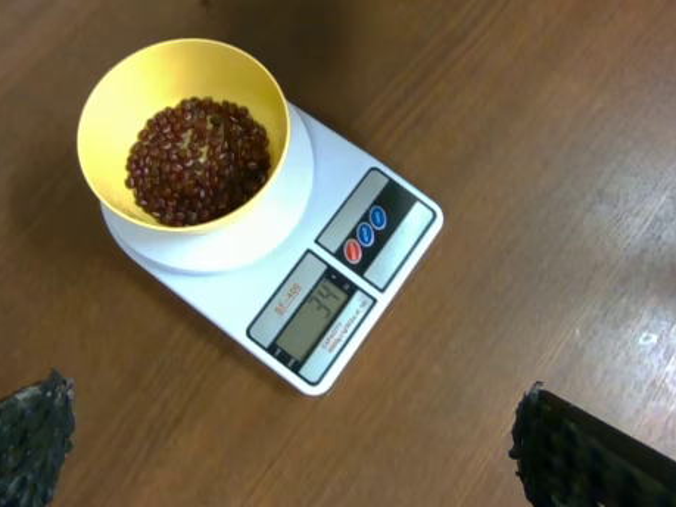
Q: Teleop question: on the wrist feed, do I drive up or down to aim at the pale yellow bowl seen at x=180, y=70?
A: up
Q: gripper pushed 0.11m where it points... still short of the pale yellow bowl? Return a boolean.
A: True
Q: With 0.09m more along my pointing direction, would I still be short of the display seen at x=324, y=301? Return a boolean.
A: True
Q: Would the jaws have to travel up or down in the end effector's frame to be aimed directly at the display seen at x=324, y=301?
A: down
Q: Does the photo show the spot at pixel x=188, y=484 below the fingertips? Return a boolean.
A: True
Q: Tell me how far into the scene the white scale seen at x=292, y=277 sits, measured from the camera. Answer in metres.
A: 0.308
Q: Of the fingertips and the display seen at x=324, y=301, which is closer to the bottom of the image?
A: The fingertips
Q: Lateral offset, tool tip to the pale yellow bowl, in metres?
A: left 0.076
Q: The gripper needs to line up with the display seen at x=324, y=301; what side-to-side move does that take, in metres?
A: right 0.015
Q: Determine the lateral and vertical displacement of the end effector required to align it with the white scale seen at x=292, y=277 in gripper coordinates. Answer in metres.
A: left 0.006 / down 0.084
